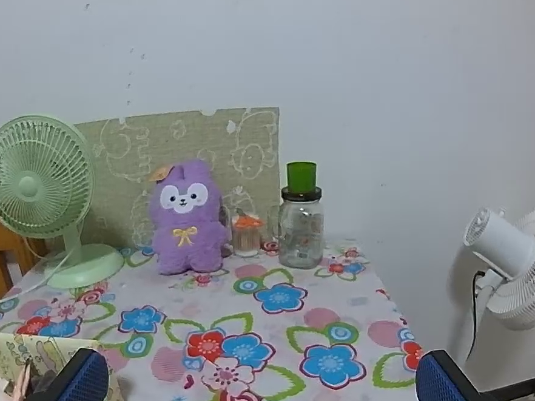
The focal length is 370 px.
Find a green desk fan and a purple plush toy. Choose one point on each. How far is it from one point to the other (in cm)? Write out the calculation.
Green desk fan: at (36, 163), depth ~ 51.0 cm
Purple plush toy: at (191, 234), depth ~ 66.5 cm
Difference in the image plane ~ 25.8 cm
Depth difference = 66.5 - 51.0 = 15.5 cm
Total distance = sqrt(difference in the image plane**2 + depth difference**2) = sqrt(25.8**2 + 15.5**2) = 30.1 cm
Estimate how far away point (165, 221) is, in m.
0.675
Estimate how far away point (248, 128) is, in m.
0.727
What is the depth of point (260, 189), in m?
0.778
